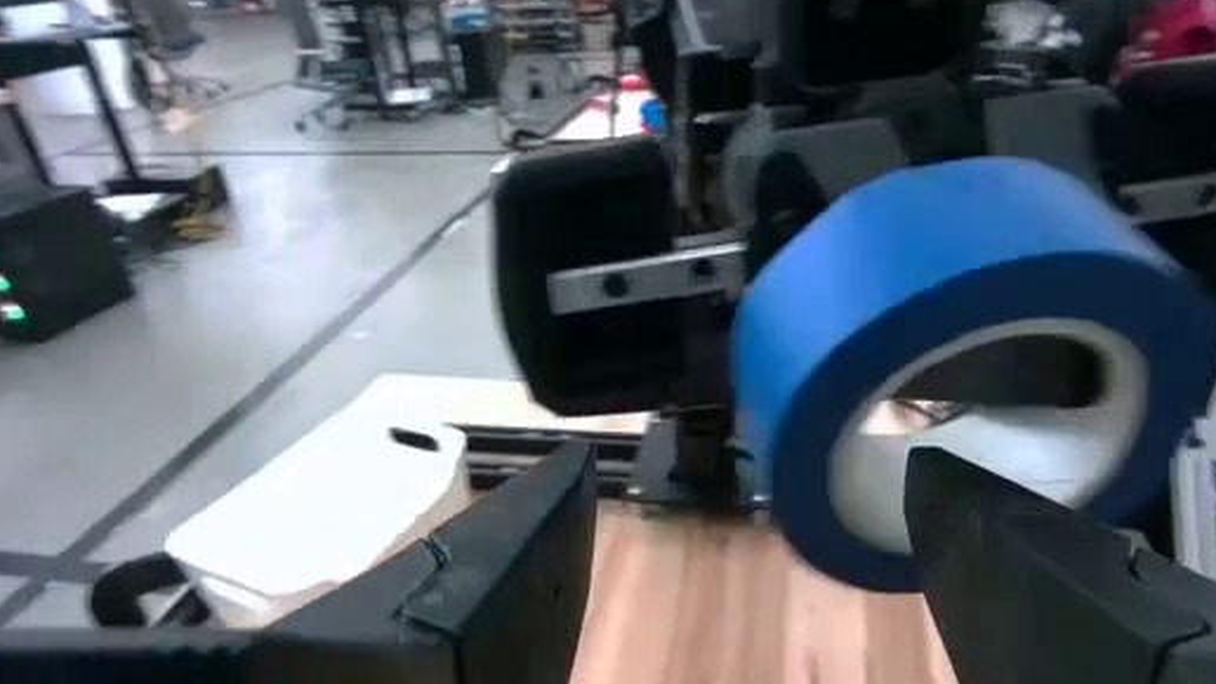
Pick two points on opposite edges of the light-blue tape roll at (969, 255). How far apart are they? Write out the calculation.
True size ≈ 5.9 cm
Edge pixels: (743, 435), (1192, 285)
Apparent size = √((1192 − 743)² + (435 − 285)²) = 473 px
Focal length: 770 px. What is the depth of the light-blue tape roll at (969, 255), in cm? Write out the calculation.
Depth = focal length × true size / apparent size = 770 × 5.9 / 473 = 9.6 cm
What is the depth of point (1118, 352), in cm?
9.9
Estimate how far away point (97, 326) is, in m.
3.371
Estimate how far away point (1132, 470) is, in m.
0.115
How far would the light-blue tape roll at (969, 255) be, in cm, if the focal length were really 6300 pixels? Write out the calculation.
Depth = focal length × true size / apparent size = 6300 × 5.9 / 473 = 78.6 cm
